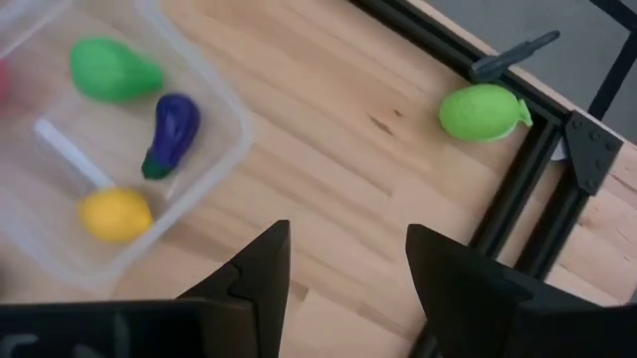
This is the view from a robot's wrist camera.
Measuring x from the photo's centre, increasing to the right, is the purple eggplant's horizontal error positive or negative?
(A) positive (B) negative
B
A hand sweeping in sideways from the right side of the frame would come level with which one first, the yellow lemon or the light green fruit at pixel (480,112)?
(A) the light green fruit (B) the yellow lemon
A
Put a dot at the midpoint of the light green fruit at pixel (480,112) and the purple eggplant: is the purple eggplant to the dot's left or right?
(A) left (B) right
A
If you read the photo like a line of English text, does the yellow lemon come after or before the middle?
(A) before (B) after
A
